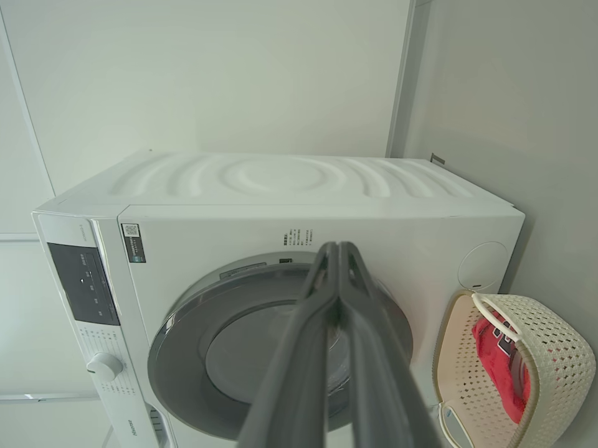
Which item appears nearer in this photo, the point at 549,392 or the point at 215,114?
the point at 549,392

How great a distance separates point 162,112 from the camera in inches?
29.71

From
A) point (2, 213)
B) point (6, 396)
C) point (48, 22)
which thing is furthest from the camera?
point (6, 396)

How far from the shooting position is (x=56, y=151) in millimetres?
732

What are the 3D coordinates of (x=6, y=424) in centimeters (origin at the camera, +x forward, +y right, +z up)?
(90.9, -85.3, -58.6)

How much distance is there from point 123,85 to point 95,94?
0.06 meters

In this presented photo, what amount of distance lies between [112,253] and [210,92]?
508mm

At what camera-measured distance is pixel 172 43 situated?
0.70 meters

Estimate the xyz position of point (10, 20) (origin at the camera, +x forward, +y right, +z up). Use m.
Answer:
(0.635, -0.592, 0.417)

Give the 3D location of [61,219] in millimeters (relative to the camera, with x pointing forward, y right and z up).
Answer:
(367, -271, 5)

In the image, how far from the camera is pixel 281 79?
2.521 feet

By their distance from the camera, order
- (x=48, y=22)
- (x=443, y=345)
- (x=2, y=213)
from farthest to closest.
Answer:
(x=2, y=213) > (x=48, y=22) > (x=443, y=345)

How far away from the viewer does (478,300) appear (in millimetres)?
387

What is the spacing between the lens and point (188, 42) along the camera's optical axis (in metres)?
0.71

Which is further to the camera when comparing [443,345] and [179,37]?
[179,37]

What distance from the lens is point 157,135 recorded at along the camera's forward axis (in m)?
0.78

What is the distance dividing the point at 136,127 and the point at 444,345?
80.8cm

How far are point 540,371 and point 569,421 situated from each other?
136 mm

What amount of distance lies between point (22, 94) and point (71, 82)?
0.345 ft

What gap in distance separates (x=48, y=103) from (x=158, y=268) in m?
0.57

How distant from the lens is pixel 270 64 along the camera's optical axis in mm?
753

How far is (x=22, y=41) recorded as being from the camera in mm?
650

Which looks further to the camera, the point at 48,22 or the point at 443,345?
the point at 48,22
